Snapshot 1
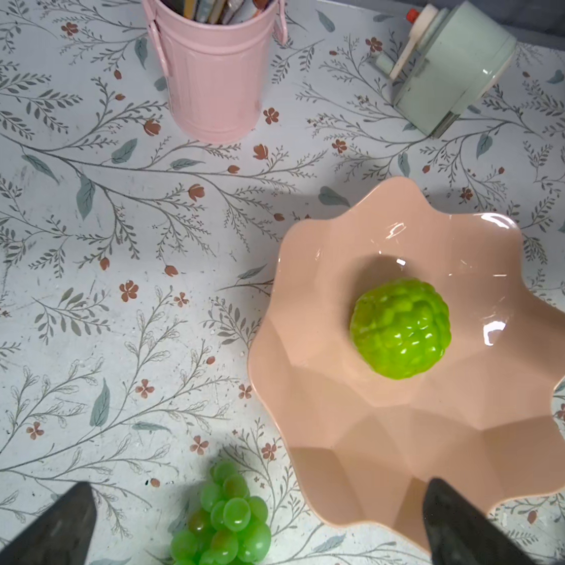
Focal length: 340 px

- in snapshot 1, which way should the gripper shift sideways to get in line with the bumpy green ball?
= right
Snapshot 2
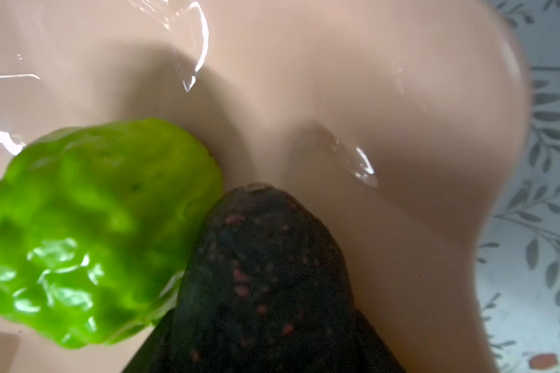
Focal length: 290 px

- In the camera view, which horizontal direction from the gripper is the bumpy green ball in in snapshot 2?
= left
